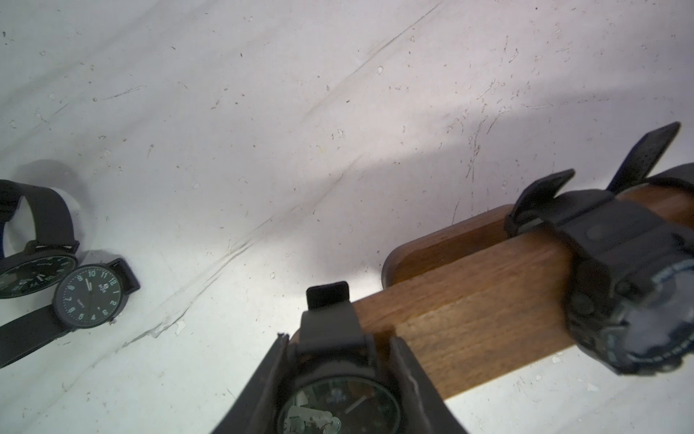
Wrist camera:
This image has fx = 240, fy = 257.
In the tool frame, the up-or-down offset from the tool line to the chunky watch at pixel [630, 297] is 0.025 metres up.
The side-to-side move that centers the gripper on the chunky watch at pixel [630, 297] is 0.102 metres to the right.
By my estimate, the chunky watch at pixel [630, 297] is 0.086 metres from the camera.
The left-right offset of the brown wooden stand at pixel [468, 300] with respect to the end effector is 0.051 metres to the right.
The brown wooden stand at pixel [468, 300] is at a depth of 0.097 metres.
